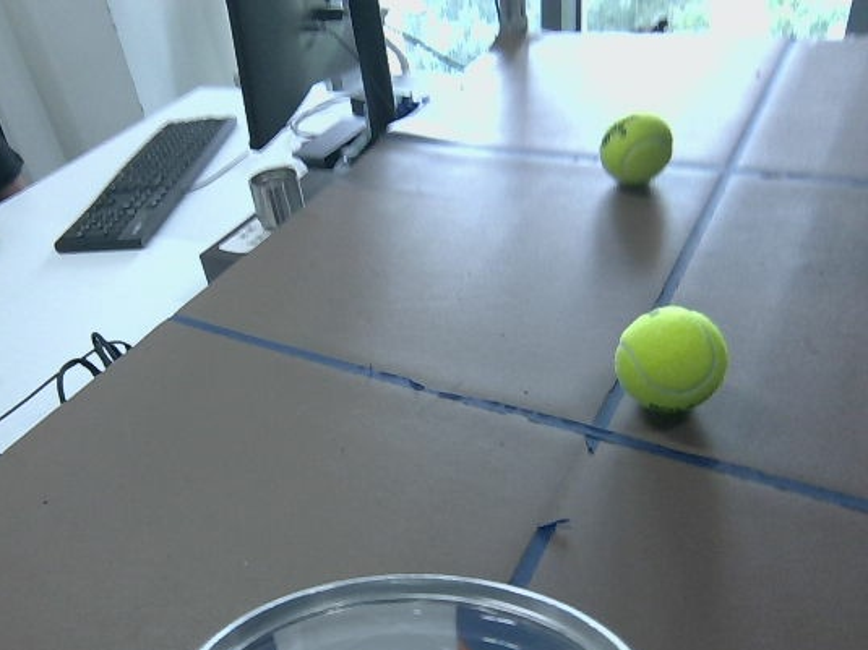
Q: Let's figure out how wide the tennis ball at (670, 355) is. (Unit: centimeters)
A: about 6.5 cm
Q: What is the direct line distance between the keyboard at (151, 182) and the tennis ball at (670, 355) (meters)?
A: about 0.949 m
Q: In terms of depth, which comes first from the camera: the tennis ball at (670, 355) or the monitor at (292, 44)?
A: the tennis ball
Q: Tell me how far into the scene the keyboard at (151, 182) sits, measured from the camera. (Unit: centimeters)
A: about 120.2 cm
